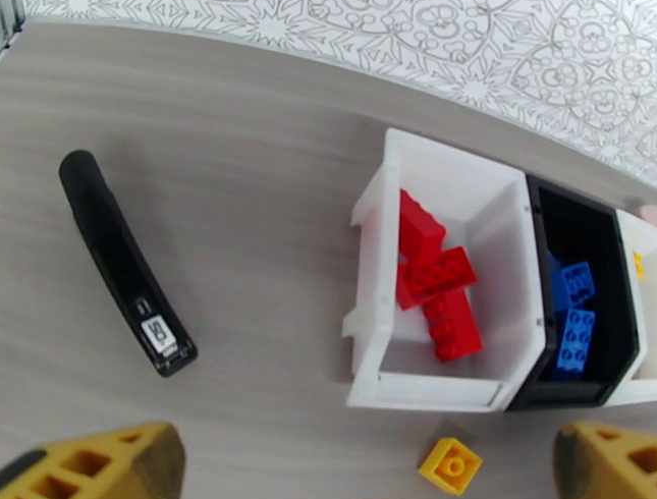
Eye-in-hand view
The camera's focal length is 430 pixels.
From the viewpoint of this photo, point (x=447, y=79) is 0.449 m away.
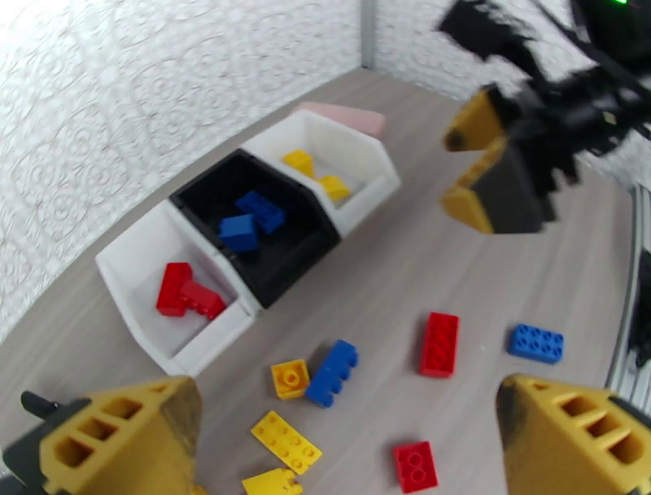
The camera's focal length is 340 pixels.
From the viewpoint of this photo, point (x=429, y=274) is 0.387 m away.
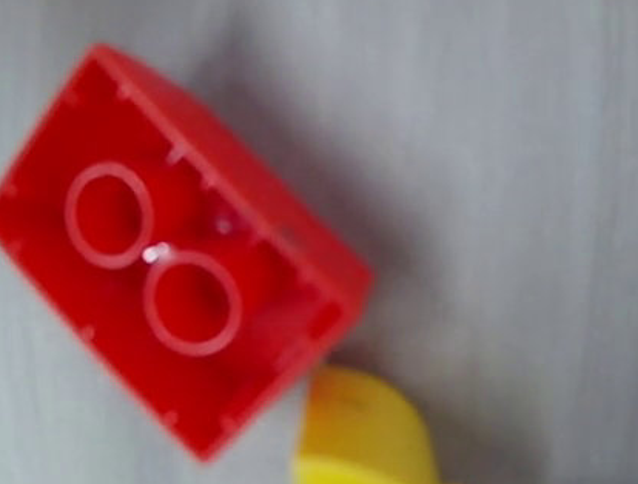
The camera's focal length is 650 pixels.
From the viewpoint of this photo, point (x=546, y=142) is 0.090 m away.
